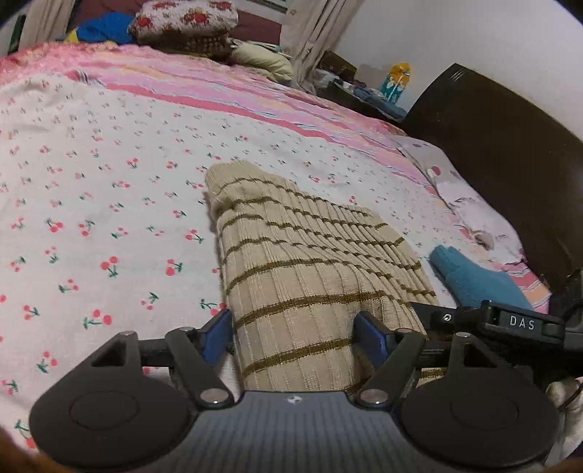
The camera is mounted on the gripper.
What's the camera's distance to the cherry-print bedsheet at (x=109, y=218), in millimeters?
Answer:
182 millimeters
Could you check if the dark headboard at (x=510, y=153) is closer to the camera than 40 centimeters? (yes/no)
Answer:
no
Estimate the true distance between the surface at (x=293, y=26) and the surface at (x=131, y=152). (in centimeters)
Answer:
195.9 centimeters
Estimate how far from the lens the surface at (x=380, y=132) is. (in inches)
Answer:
40.2 inches
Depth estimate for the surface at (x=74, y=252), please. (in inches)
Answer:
5.7 inches
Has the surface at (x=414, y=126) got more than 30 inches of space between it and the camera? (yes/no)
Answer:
yes
